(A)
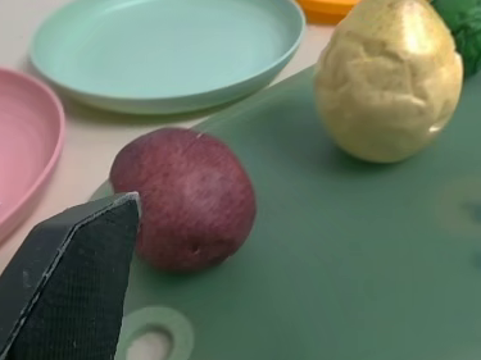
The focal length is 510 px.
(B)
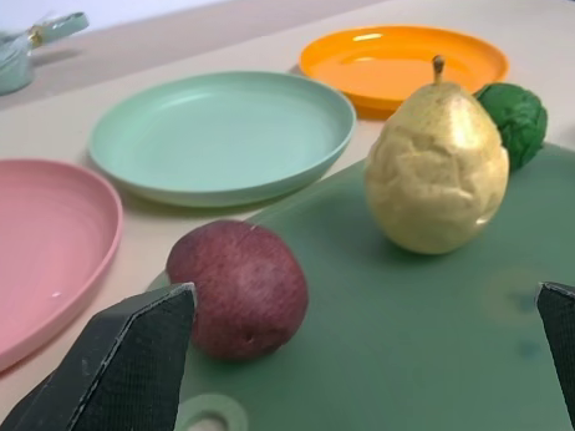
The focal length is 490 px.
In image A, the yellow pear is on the right.
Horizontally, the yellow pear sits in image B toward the right.
